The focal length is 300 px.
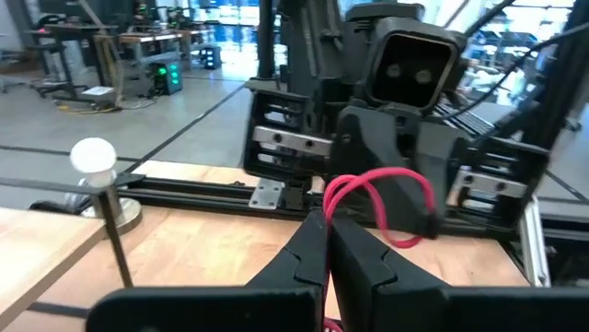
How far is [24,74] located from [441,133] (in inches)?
232.96

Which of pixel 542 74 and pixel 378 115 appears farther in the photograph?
pixel 542 74

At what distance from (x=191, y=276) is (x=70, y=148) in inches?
117.50

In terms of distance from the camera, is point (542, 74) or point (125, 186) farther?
point (125, 186)

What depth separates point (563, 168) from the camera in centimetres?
267.3

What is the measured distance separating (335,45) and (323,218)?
0.968 feet

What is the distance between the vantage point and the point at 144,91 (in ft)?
13.463

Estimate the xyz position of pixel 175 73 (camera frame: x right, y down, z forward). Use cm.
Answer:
(-177.9, -139.6, 433.9)

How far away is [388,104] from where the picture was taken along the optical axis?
0.653 ft

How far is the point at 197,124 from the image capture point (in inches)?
132.44

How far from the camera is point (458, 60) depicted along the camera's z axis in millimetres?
184

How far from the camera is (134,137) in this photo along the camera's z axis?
2964 millimetres

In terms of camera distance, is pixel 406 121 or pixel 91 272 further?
pixel 91 272

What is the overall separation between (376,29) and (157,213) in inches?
19.54

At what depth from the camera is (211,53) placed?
17.021 ft

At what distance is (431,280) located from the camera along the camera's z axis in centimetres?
6.0

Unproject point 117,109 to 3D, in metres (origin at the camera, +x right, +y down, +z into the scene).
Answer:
(-2.282, -0.756, 3.756)

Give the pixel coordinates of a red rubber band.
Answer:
[374, 173]
